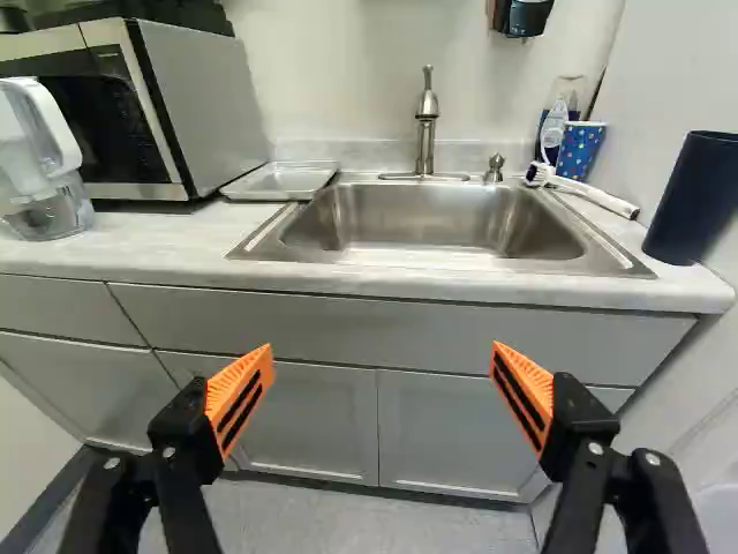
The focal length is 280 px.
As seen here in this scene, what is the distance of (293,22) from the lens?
2.299 ft

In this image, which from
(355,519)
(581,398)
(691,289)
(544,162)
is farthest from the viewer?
(355,519)

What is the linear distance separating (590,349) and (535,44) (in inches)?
29.59

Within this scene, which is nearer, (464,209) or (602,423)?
(602,423)

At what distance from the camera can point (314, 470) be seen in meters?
0.81

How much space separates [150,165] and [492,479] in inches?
42.42

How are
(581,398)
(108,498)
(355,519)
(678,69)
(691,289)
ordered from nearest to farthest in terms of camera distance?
1. (108,498)
2. (581,398)
3. (691,289)
4. (678,69)
5. (355,519)

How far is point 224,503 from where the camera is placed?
850mm

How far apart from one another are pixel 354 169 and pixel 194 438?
34.51 inches

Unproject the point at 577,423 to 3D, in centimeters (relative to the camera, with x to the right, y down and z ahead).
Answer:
(7.7, 5.3, 10.7)

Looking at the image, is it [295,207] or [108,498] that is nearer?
[108,498]

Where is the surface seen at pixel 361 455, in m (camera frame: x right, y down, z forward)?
(-0.049, 0.440, 0.721)

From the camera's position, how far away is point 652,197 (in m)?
0.49

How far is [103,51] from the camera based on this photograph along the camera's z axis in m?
0.42

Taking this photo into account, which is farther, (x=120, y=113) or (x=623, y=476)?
(x=120, y=113)

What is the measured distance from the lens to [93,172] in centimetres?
54.6

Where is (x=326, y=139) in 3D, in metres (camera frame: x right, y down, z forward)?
(-0.163, -0.457, 0.842)

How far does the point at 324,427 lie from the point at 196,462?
0.61 m

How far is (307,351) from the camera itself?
0.49 metres

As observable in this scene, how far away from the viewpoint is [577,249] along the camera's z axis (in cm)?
46.7

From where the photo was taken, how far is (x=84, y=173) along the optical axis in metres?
0.55

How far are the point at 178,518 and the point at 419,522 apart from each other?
3.227 feet

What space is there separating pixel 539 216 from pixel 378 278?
46.1cm
